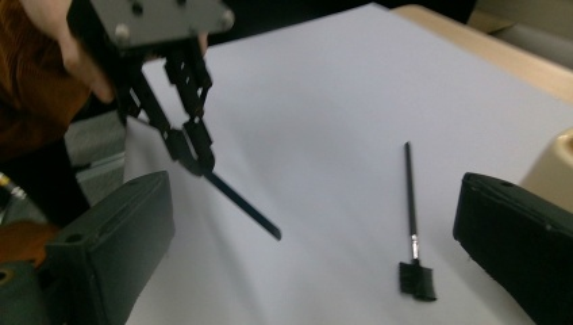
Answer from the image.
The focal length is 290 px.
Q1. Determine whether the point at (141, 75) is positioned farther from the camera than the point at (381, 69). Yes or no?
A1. no

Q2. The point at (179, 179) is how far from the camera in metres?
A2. 0.320 m

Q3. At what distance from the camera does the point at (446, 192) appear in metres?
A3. 0.266 m

